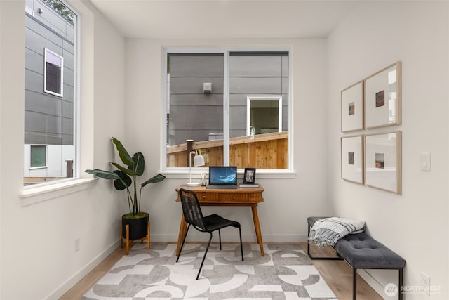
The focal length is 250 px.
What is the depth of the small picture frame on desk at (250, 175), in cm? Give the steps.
Edge pixels: (249, 167), (249, 184)
Actual size ≈ 21.2 cm
Size in the image = 184 − 167 = 17 px
Distance from the camera = focal length × actual size ÷ size in the image = 250 × 21.2 ÷ 17 = 311.8 cm
